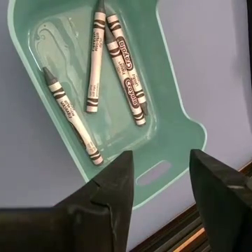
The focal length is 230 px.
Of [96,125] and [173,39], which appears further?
[173,39]

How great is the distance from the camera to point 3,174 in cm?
17.7

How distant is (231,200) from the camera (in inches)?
2.65

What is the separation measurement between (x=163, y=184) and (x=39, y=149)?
0.102m

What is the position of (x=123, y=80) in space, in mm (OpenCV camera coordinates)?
(-2, -40, 203)

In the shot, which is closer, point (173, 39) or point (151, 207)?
point (173, 39)

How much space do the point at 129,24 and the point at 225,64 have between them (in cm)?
13.9

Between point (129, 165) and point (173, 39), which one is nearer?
point (129, 165)

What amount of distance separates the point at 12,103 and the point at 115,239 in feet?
0.444

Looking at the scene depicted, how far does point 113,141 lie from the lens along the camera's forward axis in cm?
21.3

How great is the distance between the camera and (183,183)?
27.2 centimetres

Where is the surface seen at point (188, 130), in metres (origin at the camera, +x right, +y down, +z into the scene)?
(0.056, 0.004, 0.201)

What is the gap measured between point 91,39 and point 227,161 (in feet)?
0.769

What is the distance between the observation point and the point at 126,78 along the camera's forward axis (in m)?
0.203

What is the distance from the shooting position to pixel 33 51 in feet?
0.555

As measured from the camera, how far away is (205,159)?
9.5 centimetres

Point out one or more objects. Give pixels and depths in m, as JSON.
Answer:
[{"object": "green tray", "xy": [178, 136], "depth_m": 0.209}]

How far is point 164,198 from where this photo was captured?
26.1 centimetres
